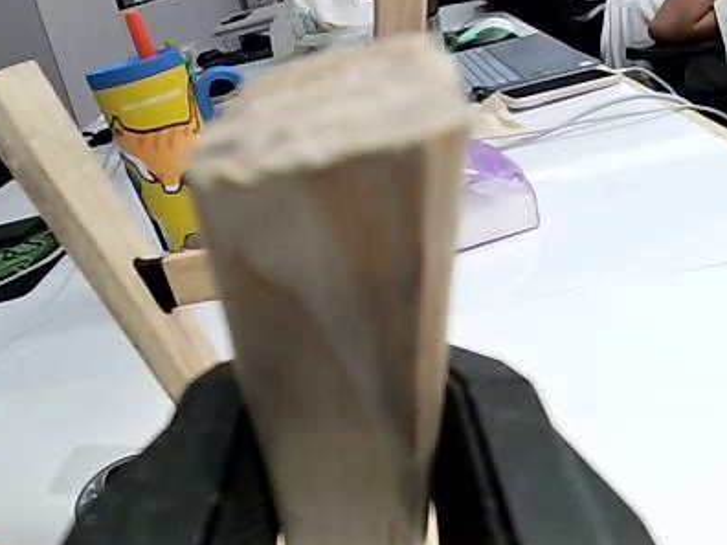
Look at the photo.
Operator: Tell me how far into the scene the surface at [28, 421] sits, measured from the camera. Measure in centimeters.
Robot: Maybe 42.2 cm.
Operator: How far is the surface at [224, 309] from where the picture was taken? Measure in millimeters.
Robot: About 60 mm from the camera.
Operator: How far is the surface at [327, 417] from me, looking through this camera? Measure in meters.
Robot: 0.064 m.
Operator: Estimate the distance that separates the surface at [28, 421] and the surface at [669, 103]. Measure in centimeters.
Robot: They're about 75.2 cm apart.
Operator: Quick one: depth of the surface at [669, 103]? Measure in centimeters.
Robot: Estimated at 70.1 cm.
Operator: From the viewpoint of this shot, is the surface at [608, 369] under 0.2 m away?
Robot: no
